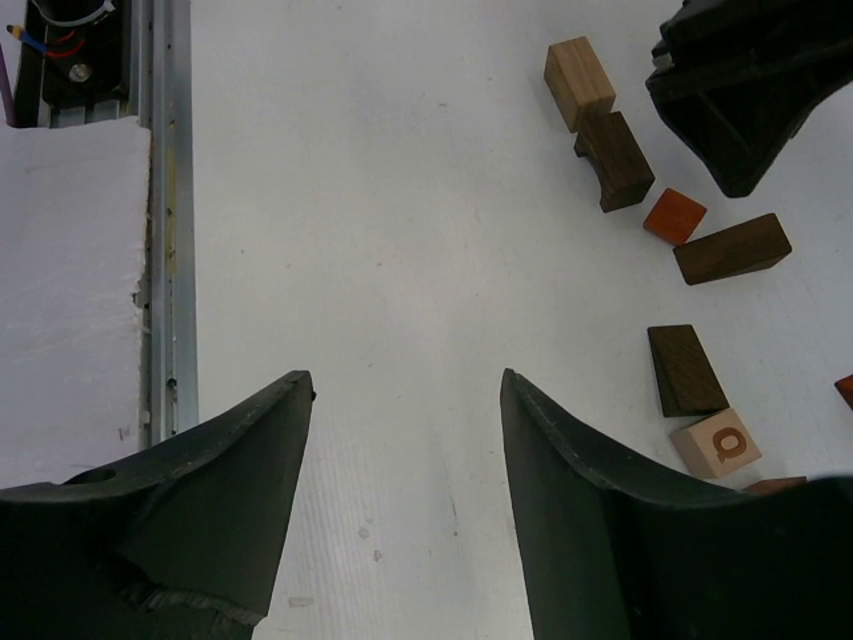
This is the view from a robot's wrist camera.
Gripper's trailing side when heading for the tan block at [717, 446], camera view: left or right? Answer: left
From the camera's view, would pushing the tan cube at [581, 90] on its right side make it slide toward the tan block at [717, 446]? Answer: no
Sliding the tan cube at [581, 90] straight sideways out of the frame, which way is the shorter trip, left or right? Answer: right
